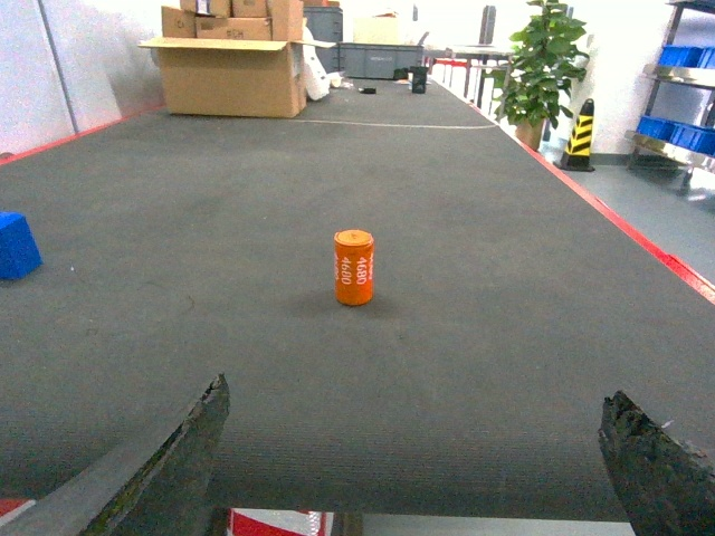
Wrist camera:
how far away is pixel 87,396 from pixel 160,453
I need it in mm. 392 mm.
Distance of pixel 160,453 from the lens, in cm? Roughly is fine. 8 cm.
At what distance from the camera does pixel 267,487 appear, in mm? 354 mm.
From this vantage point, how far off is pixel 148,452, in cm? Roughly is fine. 8 cm.
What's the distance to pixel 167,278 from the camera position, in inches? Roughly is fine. 23 in.
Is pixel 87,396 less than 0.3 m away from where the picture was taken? Nope.
